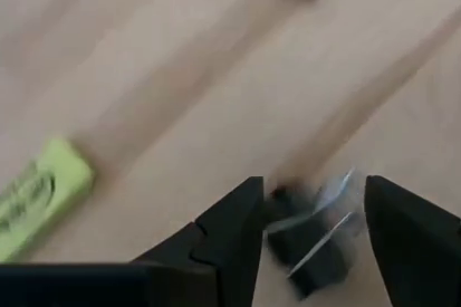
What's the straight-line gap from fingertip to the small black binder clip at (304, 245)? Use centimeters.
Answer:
1.7 centimeters.
